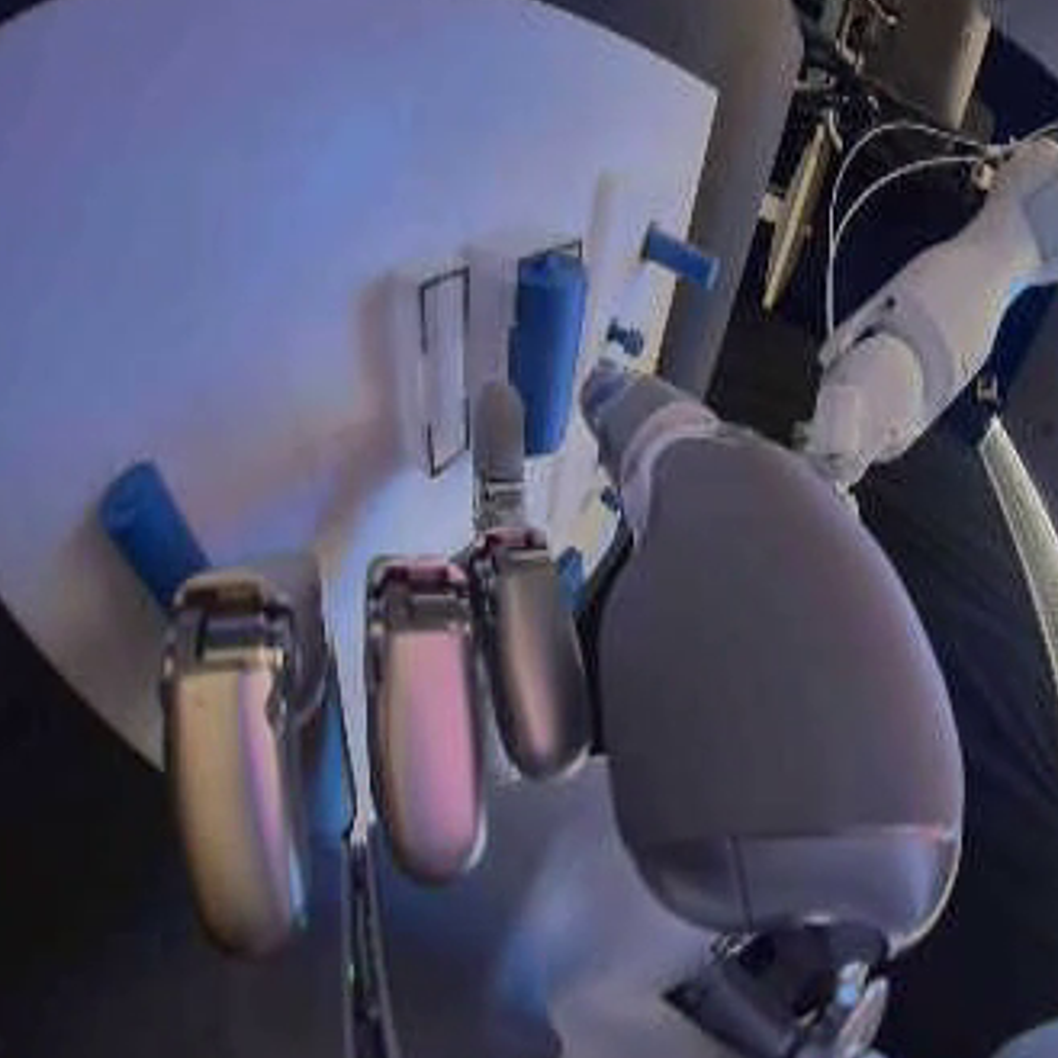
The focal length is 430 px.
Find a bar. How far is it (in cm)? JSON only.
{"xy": [545, 339], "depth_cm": 14.1}
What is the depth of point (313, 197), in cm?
7.6
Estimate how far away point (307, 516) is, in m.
0.110
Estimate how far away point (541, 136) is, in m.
0.131
